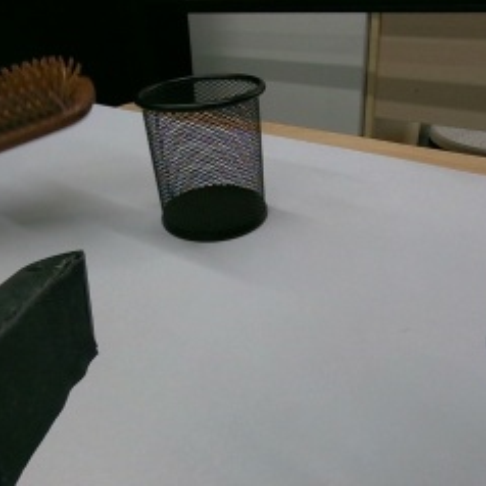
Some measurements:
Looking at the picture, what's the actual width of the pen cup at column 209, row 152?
77 mm

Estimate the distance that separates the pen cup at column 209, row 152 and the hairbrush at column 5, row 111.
154 mm

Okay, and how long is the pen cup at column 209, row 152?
126 mm

